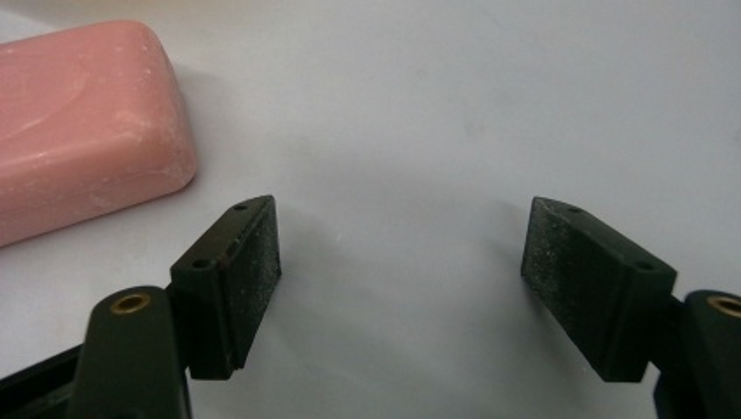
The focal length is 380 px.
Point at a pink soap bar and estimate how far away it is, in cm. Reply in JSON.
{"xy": [96, 144], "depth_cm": 9.2}
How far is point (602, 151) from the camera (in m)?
0.128
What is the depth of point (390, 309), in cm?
10.1
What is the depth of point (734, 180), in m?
0.124
